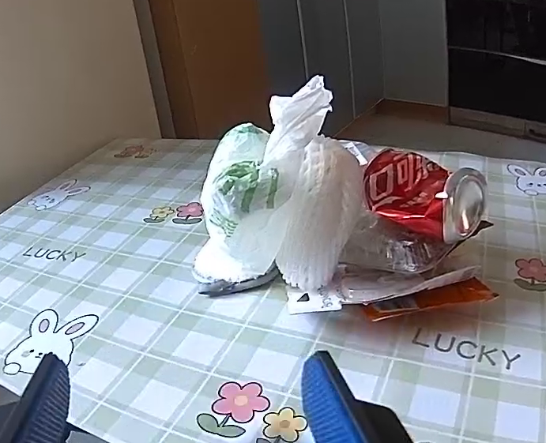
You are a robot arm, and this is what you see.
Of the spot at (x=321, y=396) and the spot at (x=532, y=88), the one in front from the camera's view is the spot at (x=321, y=396).
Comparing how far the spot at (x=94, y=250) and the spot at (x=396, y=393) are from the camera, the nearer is the spot at (x=396, y=393).
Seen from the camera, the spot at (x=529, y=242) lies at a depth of 47.8 cm.
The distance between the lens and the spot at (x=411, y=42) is 204.3 cm.
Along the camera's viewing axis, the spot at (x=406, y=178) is 40.0 cm out.
